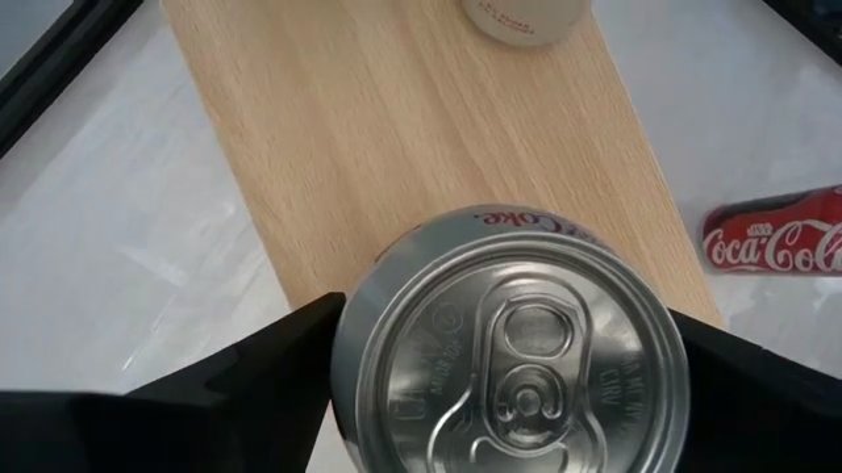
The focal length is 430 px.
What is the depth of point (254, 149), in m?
0.186
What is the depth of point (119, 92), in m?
0.309
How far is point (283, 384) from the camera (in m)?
0.076
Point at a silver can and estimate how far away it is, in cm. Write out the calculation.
Location: (509, 367)
Edges: (336, 338), (679, 338)
Span in the image = 679 − 336 = 343 px
Actual span ≈ 6.2 cm
Depth = focal length × actual span / span in the image = 430 × 6.2 / 343 = 7.8 cm
